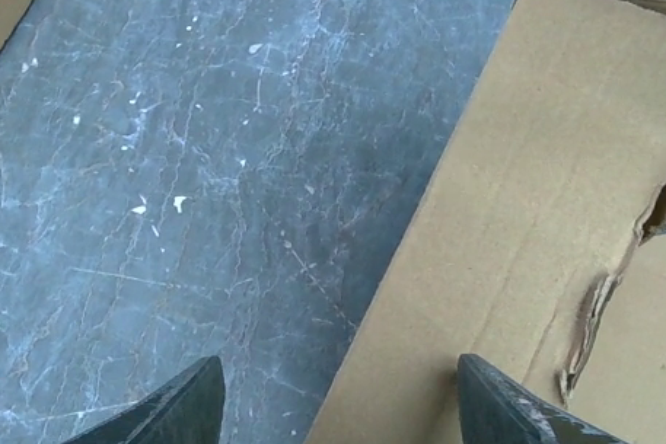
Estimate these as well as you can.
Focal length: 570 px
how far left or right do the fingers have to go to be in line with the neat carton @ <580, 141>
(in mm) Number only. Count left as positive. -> -68
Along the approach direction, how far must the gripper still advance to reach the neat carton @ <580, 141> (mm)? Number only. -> 50
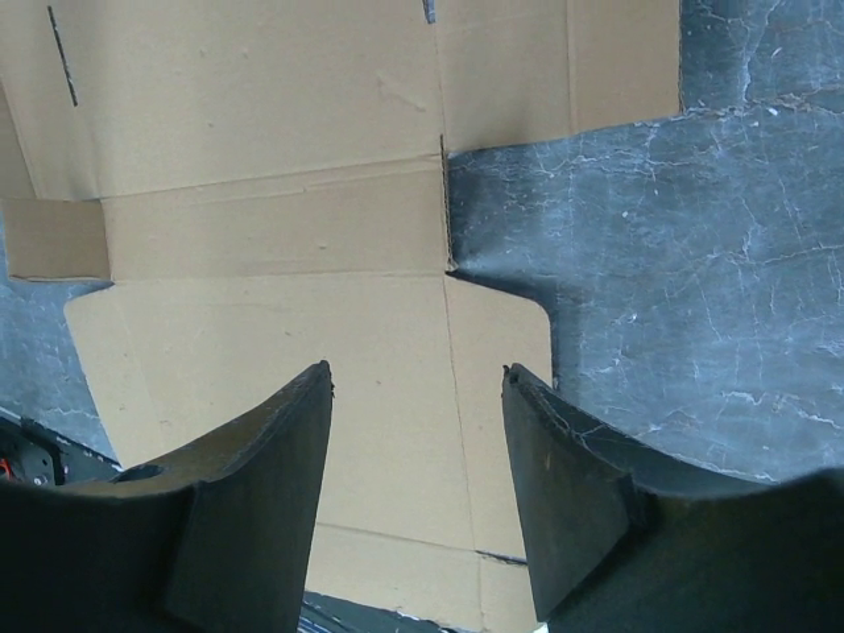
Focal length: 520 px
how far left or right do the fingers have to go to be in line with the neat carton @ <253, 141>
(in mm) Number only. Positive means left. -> 95
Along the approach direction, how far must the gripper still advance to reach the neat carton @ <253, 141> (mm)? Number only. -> 187
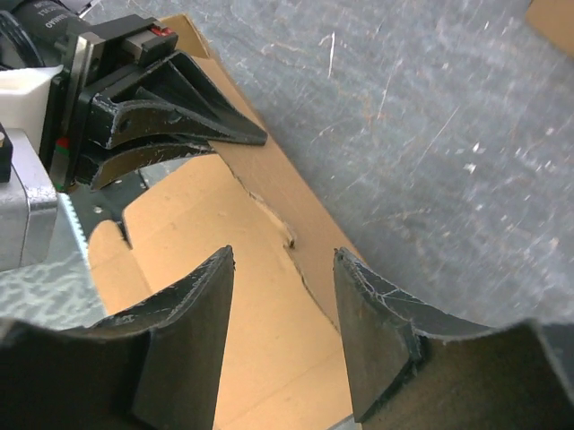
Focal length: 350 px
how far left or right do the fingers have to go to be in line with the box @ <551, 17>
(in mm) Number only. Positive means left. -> -292
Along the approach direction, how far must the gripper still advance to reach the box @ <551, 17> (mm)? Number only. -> 325
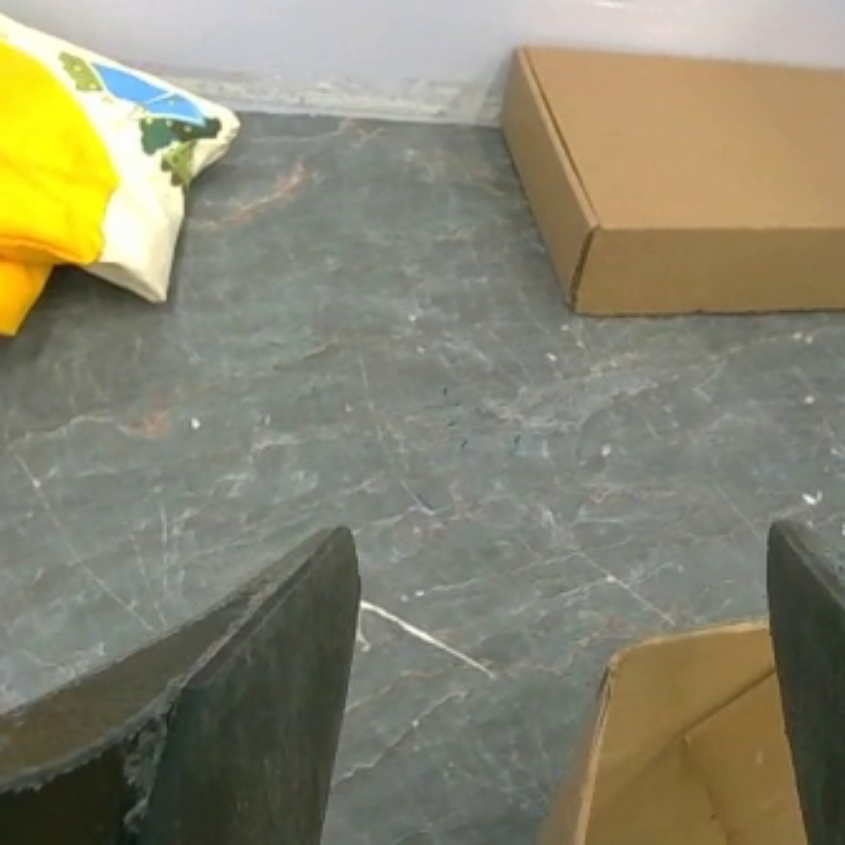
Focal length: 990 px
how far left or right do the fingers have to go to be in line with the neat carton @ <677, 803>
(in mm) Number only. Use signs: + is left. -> -38
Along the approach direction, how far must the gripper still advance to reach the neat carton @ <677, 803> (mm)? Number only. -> 25
